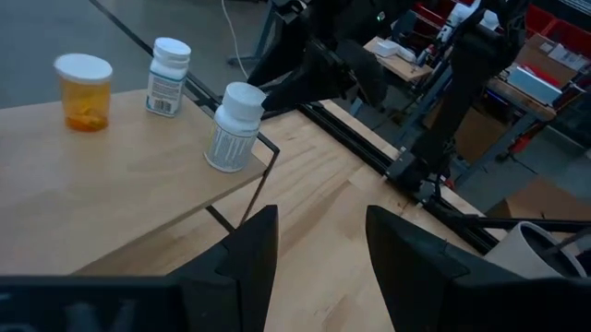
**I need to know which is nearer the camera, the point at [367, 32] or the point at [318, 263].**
point at [367, 32]

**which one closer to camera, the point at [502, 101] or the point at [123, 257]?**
point at [123, 257]

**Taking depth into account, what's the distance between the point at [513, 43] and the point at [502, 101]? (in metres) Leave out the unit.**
2.233

